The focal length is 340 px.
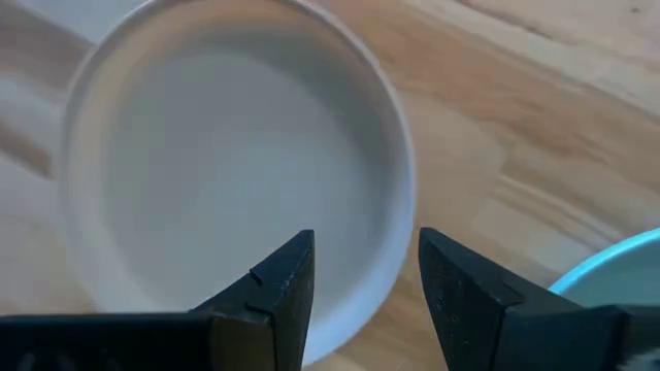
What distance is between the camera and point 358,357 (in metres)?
0.17

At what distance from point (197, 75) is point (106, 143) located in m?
0.07

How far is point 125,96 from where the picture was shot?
0.19 meters

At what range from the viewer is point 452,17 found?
0.15 metres

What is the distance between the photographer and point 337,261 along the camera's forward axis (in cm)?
17.0

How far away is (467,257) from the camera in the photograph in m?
0.08

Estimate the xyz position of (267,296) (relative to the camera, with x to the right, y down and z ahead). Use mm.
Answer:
(-13, 21, 64)

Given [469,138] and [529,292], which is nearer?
[529,292]

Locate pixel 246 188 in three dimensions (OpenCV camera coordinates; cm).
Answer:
(-4.7, 0.1, 17.8)

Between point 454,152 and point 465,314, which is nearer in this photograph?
point 465,314

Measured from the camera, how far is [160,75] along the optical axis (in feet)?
0.60

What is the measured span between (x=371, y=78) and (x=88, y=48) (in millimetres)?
169

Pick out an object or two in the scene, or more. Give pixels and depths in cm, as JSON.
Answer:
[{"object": "sage green plate", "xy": [619, 278], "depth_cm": 13.8}]

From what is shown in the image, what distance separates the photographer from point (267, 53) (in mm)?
170

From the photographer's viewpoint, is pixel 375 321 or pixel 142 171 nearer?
pixel 375 321

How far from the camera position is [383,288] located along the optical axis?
16.5 cm

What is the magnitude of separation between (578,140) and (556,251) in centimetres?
5.0

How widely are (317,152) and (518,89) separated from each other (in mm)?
96
